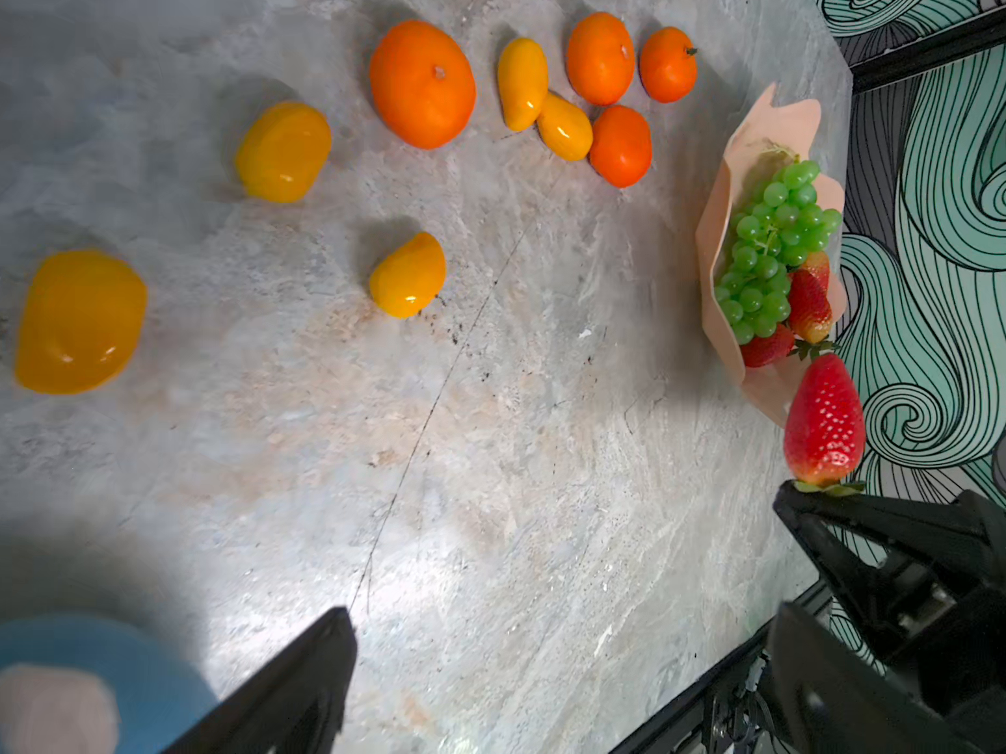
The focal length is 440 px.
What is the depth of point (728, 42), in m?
0.391
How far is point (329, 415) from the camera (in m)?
0.183
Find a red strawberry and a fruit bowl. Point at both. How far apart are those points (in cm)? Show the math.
Red strawberry: at (823, 441), depth ≈ 19.1 cm
Fruit bowl: at (776, 127), depth ≈ 35.6 cm
Gap in the image plane ≈ 22.4 cm
Depth gap = 35.6 - 19.1 = 16.5 cm
Distance = sqrt(gap in the image plane^2 + depth gap^2) = sqrt(22.4^2 + 16.5^2) = 27.8 cm
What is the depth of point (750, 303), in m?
0.355
